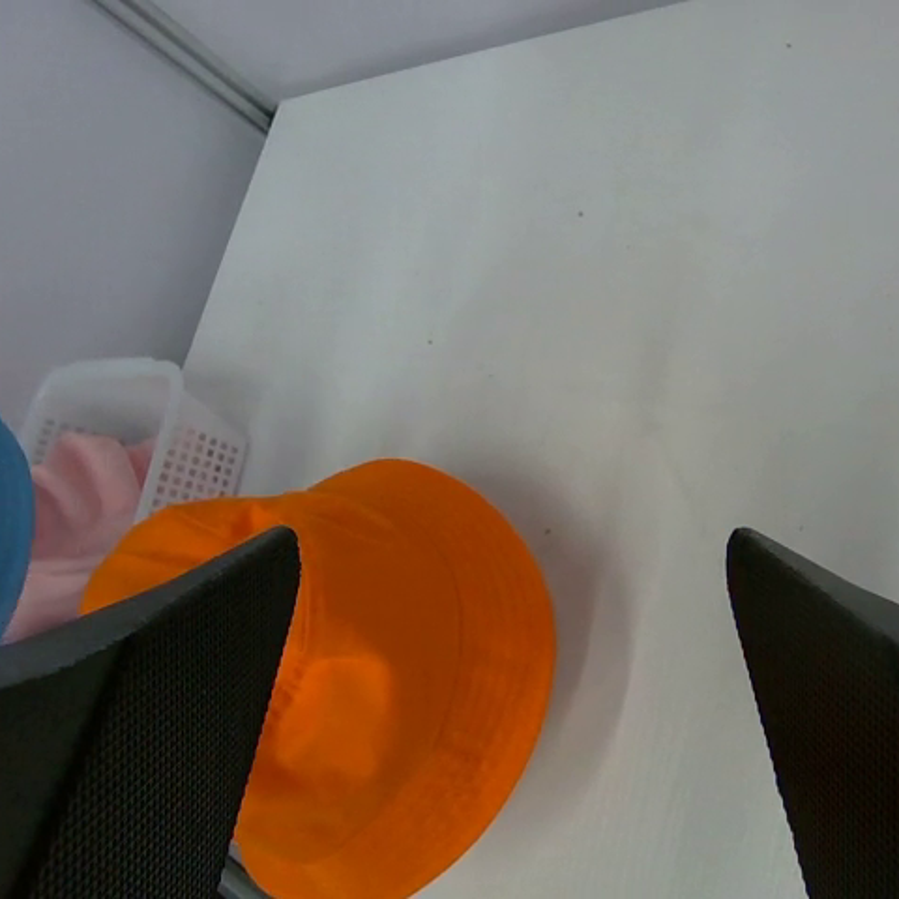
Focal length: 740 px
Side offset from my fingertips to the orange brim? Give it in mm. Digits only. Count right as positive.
-31
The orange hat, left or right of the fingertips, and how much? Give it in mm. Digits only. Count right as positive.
-46
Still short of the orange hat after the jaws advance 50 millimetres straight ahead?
No
